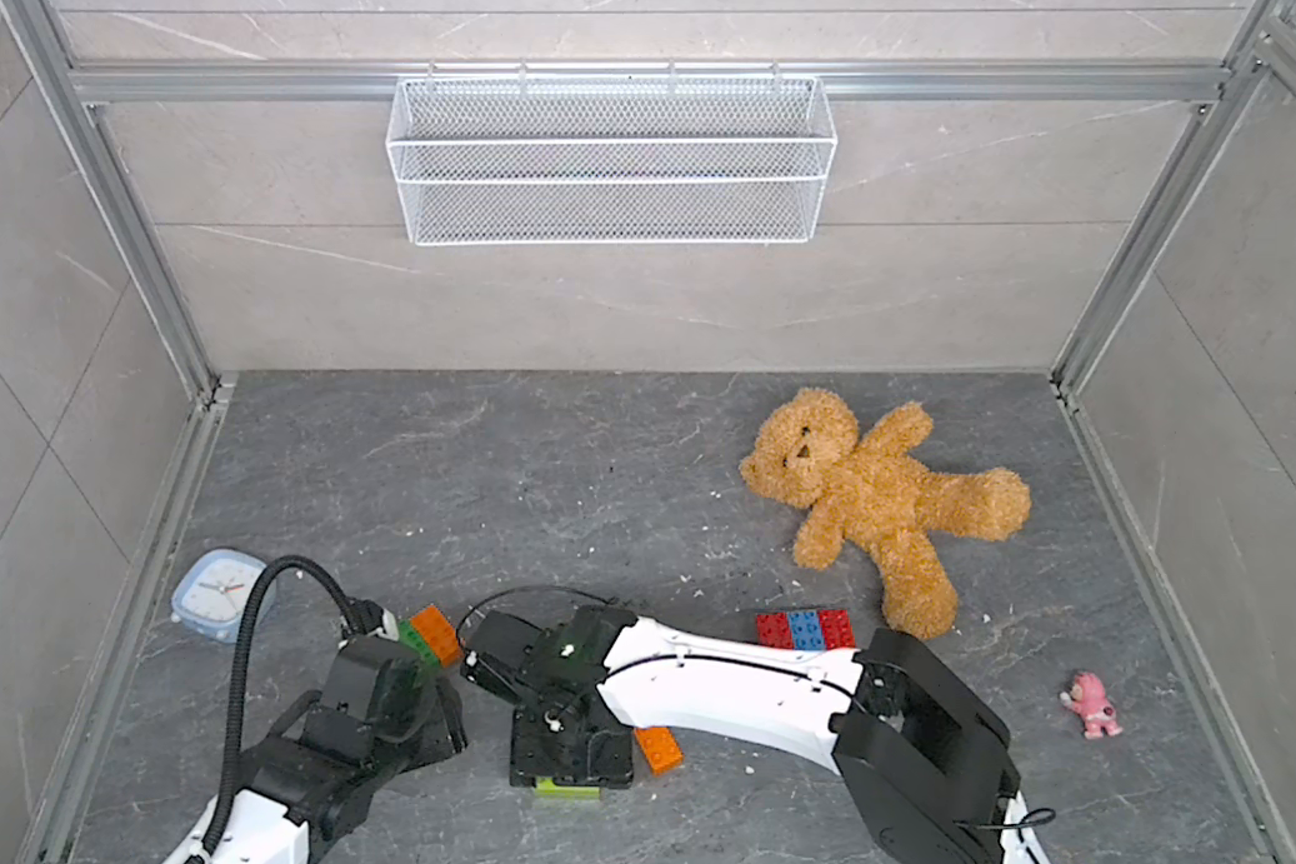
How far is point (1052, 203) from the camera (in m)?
1.066
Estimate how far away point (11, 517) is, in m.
0.876
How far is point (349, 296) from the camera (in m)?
1.168
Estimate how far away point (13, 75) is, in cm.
88.3
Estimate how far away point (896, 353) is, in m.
1.239
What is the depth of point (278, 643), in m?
0.983
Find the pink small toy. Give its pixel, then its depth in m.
(1085, 693), 0.916 m
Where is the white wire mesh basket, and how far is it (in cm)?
(735, 170), 90.0 cm
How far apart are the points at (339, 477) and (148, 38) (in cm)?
51.0
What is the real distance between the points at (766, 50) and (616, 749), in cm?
70.0
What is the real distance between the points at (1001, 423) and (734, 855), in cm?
67.6
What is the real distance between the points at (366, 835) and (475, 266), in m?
0.663
